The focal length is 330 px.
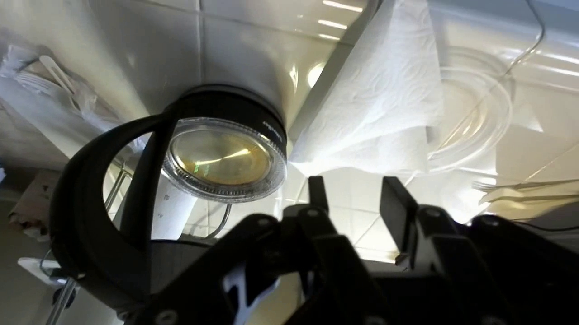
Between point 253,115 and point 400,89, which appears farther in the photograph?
point 253,115

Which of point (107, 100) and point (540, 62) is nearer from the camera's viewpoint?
point (540, 62)

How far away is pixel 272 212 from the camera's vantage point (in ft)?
1.974

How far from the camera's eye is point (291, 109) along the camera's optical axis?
1.267 ft

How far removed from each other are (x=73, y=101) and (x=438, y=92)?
396 mm

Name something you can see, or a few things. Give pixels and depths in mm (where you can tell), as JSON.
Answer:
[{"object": "clear plastic disc", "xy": [479, 113]}, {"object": "kettle", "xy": [221, 101], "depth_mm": 342}]

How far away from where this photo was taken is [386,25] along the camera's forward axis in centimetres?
26.6

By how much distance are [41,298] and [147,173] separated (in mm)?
2464

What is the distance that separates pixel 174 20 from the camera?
1.008 ft

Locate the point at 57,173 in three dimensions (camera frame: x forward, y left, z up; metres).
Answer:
(2.380, 1.679, -0.069)

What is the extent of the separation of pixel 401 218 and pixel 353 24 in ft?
0.718

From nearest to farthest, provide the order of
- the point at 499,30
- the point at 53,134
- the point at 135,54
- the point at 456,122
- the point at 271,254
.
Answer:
1. the point at 271,254
2. the point at 499,30
3. the point at 135,54
4. the point at 456,122
5. the point at 53,134

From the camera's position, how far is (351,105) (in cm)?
32.8

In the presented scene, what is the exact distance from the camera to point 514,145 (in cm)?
41.2

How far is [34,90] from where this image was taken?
1.241 ft

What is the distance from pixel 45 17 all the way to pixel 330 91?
0.279 meters

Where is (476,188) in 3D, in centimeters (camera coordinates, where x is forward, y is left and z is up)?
(49.3, -27.3, -3.6)

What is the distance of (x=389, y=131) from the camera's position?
352mm
